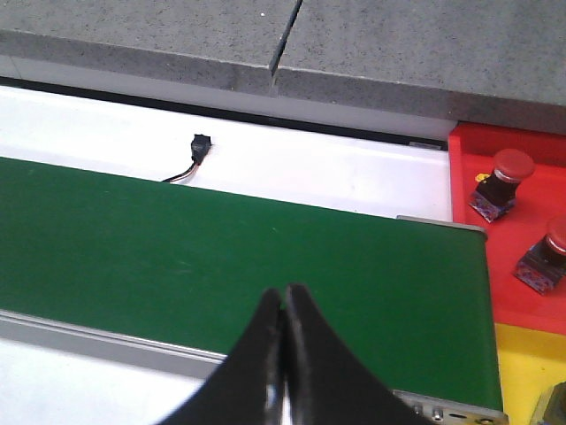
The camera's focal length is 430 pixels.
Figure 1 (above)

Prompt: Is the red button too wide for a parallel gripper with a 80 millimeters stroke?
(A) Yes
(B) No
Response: (B) No

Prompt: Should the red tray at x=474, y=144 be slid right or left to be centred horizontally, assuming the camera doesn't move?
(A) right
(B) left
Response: (B) left

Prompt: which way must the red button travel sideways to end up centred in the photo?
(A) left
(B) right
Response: (A) left

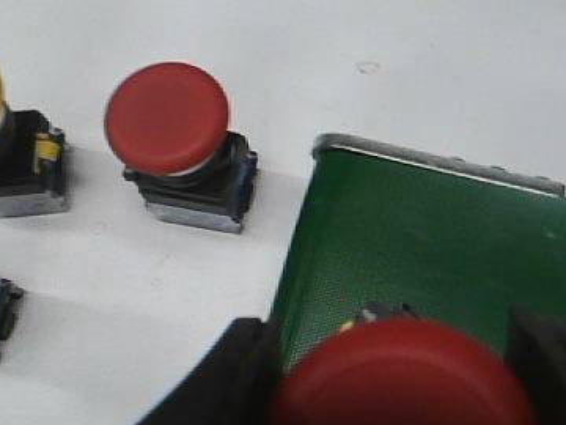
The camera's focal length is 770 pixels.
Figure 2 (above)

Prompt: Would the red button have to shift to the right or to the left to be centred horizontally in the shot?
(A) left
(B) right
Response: (B) right

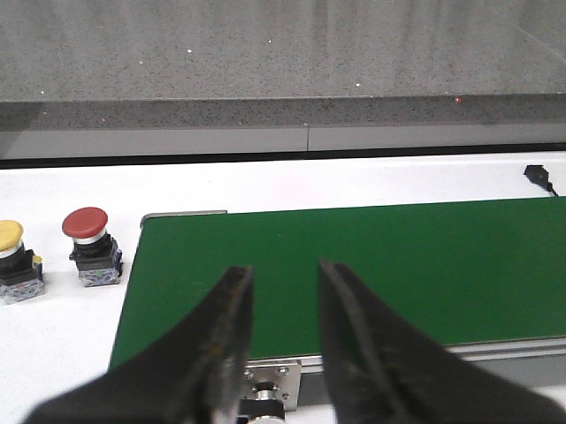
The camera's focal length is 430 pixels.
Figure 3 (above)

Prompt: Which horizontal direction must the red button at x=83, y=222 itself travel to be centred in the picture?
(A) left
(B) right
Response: (B) right

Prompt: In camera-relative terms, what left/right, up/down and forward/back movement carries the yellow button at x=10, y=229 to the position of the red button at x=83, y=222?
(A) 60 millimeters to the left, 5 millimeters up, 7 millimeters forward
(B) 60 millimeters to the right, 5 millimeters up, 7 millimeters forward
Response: (B) 60 millimeters to the right, 5 millimeters up, 7 millimeters forward

